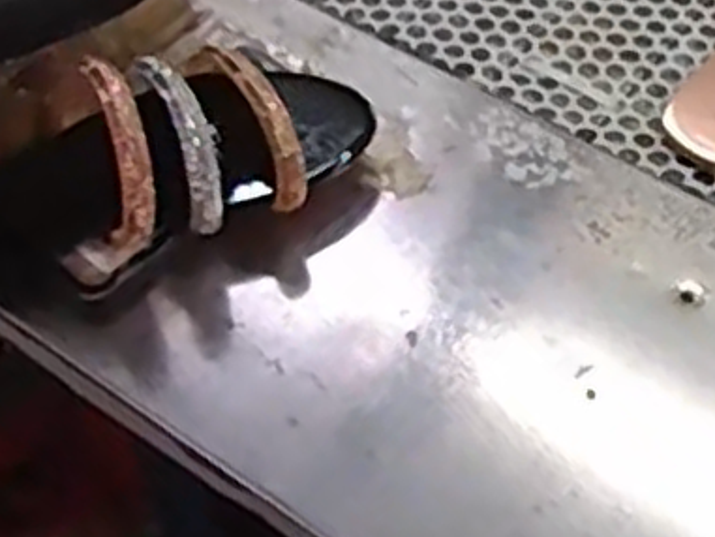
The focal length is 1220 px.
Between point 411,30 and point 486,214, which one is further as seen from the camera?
point 411,30

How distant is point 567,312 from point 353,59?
19.0 centimetres

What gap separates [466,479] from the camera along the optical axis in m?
0.500

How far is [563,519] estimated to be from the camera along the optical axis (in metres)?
0.488

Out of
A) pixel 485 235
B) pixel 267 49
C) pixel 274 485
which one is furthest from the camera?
pixel 267 49

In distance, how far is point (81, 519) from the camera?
45.50 inches

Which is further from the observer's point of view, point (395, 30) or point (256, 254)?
point (395, 30)

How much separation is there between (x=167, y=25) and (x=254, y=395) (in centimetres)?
23.0

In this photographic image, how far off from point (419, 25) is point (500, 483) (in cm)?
30.6

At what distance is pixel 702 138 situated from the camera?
637 mm

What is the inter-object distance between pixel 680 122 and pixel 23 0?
0.343 meters

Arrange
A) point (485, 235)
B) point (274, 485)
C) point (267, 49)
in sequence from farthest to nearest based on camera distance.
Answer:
point (267, 49) → point (485, 235) → point (274, 485)

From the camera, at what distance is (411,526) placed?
0.492 meters

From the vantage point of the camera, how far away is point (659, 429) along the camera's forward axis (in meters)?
0.511

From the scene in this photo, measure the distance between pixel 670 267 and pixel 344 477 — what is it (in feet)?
0.597

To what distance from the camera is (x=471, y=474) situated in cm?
50.2

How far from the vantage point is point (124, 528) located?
1185mm

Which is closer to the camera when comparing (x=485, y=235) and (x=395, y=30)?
(x=485, y=235)

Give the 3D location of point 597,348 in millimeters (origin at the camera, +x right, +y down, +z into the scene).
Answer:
(105, 34, 535)

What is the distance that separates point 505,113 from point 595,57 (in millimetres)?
101

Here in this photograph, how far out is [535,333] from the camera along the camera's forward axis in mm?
538

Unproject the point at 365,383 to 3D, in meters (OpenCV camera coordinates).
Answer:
(0.003, 0.049, 0.525)

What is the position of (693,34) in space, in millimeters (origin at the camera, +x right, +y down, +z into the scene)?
(197, -137, 700)
